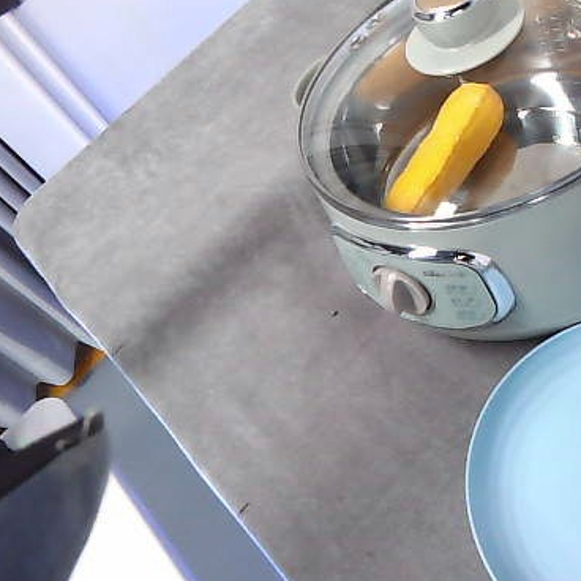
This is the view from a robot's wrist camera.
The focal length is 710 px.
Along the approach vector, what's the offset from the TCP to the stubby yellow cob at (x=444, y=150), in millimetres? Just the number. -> 368
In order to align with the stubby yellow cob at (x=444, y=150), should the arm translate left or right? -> right
